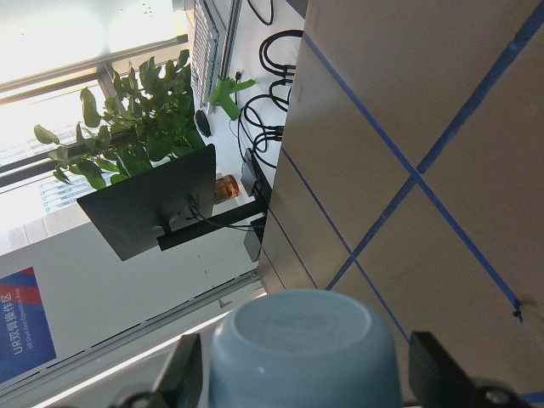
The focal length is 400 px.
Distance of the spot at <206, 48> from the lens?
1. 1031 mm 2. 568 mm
1
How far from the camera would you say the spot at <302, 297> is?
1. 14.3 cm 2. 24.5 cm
1
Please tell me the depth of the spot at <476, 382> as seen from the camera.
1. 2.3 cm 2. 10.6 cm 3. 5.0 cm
2
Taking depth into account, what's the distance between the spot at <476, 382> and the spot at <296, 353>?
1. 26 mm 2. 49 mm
2
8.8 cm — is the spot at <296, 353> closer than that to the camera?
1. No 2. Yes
1
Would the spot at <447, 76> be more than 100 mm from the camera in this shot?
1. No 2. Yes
2
